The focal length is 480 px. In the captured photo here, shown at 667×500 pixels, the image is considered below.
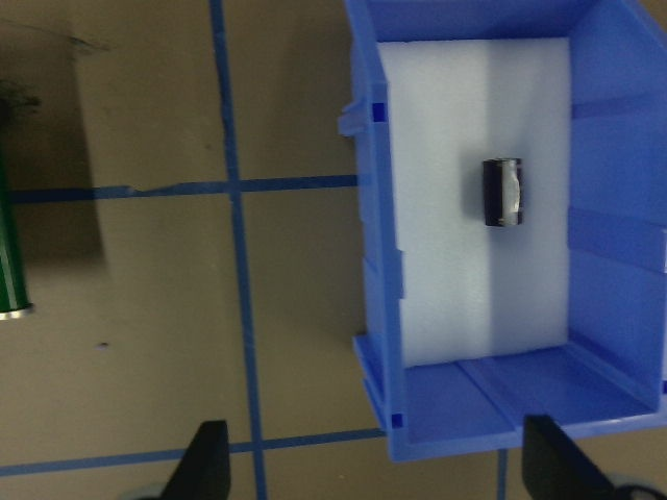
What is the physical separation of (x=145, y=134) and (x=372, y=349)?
25.5 centimetres

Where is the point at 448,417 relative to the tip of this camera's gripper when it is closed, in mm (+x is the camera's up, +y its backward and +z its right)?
(-67, -198, 70)

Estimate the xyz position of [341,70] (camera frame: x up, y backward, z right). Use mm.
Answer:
(144, -392, 1)

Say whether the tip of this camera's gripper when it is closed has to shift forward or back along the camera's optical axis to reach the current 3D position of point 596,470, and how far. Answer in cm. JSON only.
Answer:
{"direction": "back", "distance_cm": 4.7}

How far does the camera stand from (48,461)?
0.426m

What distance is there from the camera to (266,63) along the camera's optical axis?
0.384 meters

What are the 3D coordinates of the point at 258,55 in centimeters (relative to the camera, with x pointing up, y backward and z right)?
(15.2, -38.2, -6.4)

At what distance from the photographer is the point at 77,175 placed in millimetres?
382

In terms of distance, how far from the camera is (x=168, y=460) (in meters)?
0.440

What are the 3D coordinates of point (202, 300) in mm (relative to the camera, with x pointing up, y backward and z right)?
(-46, -415, -118)

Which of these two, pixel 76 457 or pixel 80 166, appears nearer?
pixel 80 166

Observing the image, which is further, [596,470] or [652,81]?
[652,81]

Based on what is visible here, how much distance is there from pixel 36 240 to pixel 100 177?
0.073m

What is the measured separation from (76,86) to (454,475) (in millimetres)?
486

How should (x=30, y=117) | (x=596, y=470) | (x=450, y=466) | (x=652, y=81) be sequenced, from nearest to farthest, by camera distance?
(x=596, y=470), (x=652, y=81), (x=30, y=117), (x=450, y=466)

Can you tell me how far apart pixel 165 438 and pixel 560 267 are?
391 mm

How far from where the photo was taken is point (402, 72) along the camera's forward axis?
393 mm

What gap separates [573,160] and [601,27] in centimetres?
10.6

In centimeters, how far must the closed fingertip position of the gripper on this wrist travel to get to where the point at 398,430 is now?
17.3

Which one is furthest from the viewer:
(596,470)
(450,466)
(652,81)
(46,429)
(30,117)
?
(450,466)

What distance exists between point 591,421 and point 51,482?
0.457 metres

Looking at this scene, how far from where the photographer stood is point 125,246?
0.398 metres

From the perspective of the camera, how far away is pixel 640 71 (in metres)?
0.338

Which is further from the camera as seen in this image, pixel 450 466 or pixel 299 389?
pixel 450 466

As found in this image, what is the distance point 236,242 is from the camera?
408 mm

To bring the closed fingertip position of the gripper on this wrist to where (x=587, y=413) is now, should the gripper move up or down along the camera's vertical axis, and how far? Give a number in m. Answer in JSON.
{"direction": "down", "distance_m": 0.062}

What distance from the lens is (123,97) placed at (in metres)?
0.376
